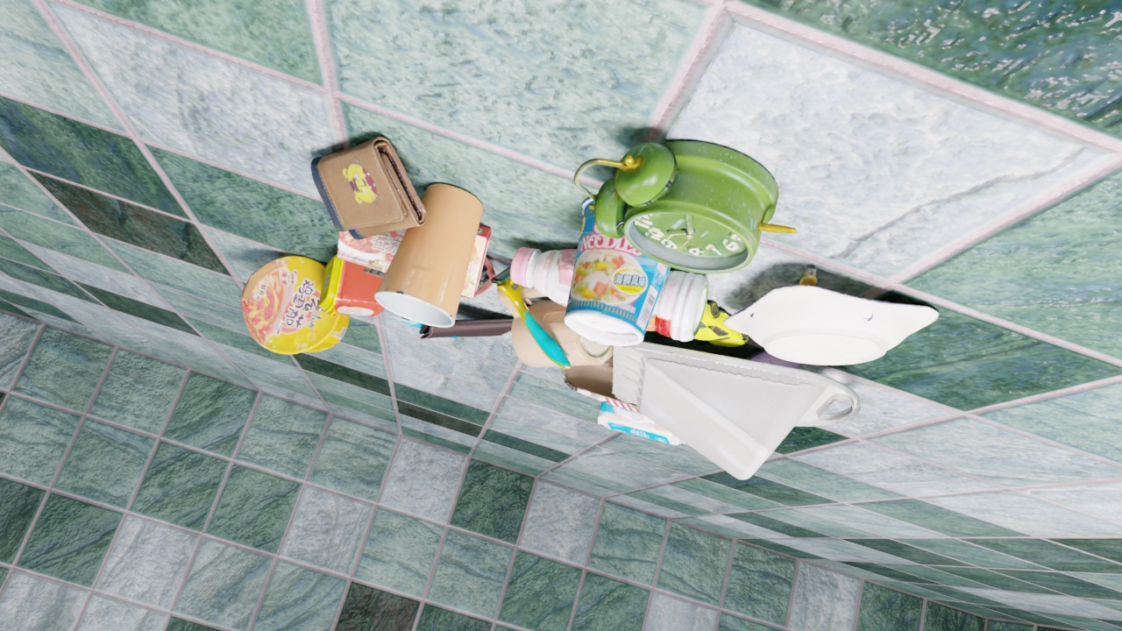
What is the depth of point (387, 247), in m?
0.828
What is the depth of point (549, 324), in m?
0.910
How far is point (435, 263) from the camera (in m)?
0.730
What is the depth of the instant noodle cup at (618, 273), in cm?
70.7
